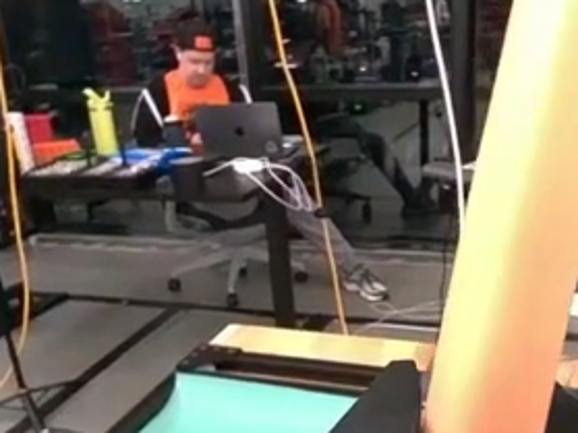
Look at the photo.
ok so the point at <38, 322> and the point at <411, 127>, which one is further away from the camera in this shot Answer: the point at <411, 127>
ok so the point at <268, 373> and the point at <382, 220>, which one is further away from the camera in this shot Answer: the point at <382, 220>
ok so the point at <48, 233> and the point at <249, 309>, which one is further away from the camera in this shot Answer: the point at <48, 233>
